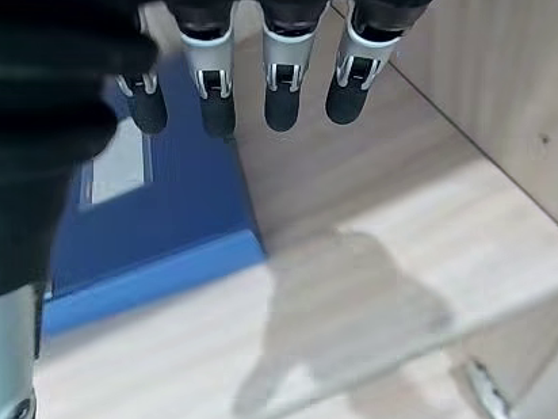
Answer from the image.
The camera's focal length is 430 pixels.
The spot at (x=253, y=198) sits 321 mm from the camera.
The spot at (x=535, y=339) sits 393 mm from the camera.
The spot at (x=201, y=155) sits 312 mm from the camera.
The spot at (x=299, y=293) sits 274 mm from the camera.
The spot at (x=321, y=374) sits 245 mm from the camera.
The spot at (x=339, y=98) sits 161 mm from the camera.
